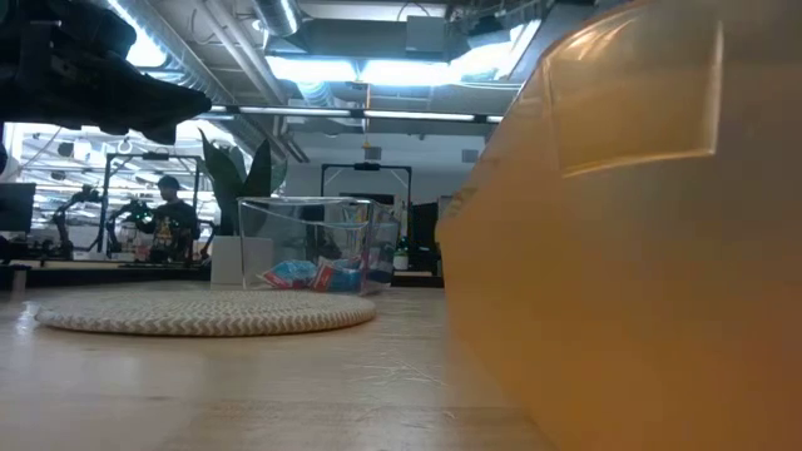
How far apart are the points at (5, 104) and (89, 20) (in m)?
0.107
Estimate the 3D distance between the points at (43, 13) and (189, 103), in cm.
16.8
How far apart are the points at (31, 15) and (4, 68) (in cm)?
5.9
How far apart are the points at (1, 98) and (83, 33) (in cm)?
9.2
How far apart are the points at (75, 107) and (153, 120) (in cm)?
8.0
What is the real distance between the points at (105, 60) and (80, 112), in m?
0.055
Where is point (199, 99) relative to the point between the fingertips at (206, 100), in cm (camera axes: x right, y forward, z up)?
-0.1, -1.0, -0.2
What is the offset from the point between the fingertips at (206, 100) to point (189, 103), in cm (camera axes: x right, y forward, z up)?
-0.9, -1.2, -0.6
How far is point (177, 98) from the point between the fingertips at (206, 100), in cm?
2.5
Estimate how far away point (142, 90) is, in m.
0.373
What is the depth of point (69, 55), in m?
0.361
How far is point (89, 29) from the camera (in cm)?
36.6
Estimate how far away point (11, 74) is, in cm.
36.1
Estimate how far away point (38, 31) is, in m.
0.298
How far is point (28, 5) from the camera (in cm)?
37.8
